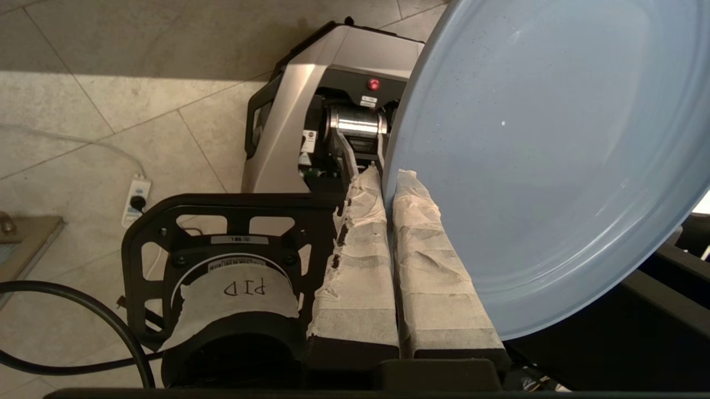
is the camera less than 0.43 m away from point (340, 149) no
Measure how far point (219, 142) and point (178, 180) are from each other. Around 0.177 m, point to point.
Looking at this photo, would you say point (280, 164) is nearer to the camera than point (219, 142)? yes
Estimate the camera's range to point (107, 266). Estimated at 1.177 m.
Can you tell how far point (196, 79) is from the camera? The depth is 0.996 m.
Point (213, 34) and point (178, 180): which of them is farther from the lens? It's point (178, 180).
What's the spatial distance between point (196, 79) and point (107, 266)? About 0.690 m.
